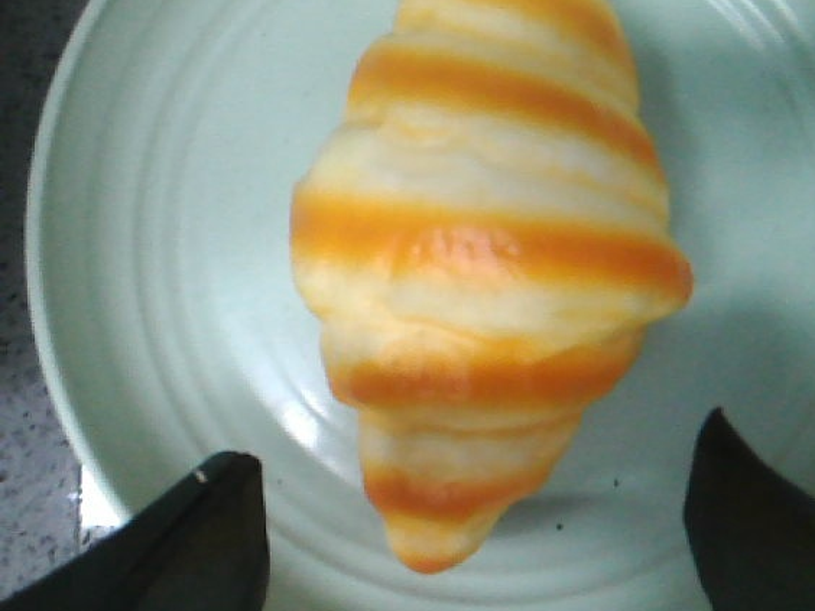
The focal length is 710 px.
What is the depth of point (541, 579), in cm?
16.3
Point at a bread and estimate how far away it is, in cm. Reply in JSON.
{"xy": [486, 259], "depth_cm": 12.8}
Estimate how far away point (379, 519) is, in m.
0.170
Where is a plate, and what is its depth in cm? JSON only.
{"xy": [197, 97], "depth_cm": 17.3}
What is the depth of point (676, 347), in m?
0.173
